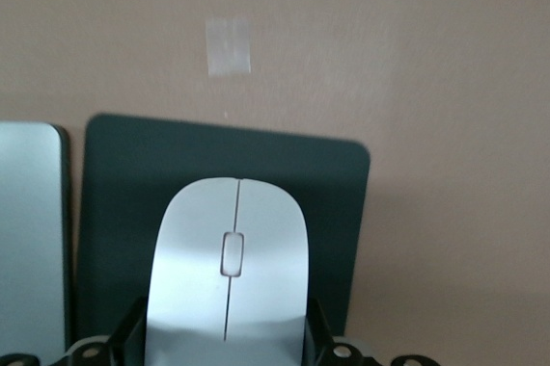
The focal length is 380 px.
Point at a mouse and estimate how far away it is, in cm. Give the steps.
Pixel: (226, 310)
Endpoints: (149, 286), (306, 296)
Size in pixels = √((306 - 149)² + (296 - 286)²) = 157 px
True size ≈ 6.0 cm
Distance from the camera = focal length × true size / size in pixels = 380 × 6.0 / 157 = 14.5 cm
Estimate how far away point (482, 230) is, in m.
0.205
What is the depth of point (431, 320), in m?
0.211
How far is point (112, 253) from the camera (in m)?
0.214
